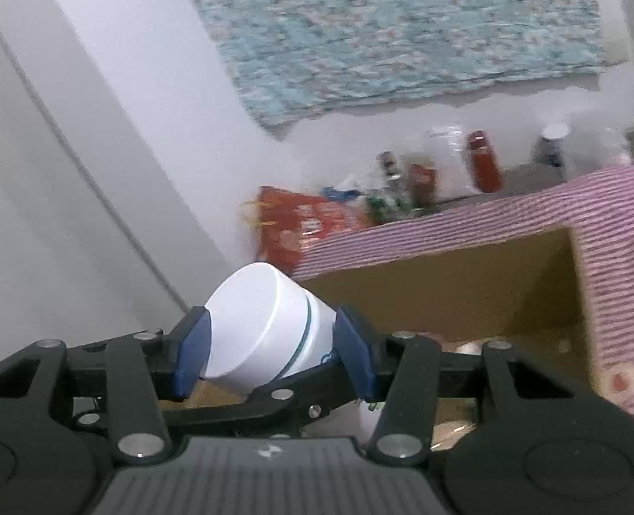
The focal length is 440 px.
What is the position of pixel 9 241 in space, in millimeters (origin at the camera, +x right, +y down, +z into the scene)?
(-825, -38, 986)

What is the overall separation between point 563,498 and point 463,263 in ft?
1.04

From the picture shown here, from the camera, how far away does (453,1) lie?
1.13m

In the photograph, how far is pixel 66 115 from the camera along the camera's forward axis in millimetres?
1069

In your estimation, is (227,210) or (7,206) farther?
(227,210)

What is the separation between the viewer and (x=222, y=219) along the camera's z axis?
1258mm

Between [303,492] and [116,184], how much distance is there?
129.2 cm

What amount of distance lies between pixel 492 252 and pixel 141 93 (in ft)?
3.49

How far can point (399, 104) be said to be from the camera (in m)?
1.42

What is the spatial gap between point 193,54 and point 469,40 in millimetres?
891

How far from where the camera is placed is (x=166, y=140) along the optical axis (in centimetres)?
113.4

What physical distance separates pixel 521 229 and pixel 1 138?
125.6 cm

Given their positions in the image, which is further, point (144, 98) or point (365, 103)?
point (365, 103)

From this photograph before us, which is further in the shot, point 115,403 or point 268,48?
point 268,48

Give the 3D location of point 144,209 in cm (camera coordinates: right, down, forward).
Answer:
(-49.6, -13.8, 120.9)

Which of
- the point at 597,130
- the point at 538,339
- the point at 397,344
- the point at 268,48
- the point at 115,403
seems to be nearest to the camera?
the point at 115,403

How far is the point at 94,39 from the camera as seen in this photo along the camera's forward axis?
0.95 m

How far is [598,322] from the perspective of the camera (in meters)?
0.34

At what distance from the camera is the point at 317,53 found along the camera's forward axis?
4.480 feet

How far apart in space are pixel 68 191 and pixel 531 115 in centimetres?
147.8

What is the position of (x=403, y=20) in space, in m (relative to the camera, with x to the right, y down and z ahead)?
(0.282, -0.727, 1.215)

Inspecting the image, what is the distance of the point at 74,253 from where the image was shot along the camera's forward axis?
3.798 feet

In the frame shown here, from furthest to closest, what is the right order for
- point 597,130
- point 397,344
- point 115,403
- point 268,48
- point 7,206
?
point 268,48
point 597,130
point 7,206
point 397,344
point 115,403
